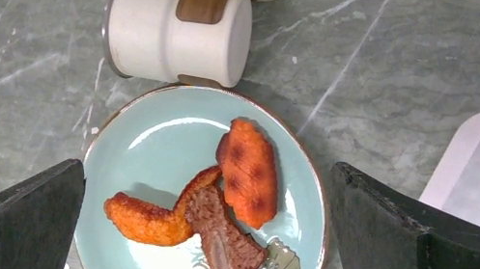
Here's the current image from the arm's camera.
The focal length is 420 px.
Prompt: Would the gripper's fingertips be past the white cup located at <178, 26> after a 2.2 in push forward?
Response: nope

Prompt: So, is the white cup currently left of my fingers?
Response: yep

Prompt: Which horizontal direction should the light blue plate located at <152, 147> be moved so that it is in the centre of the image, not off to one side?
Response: right

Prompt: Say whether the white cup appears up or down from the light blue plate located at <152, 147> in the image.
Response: up

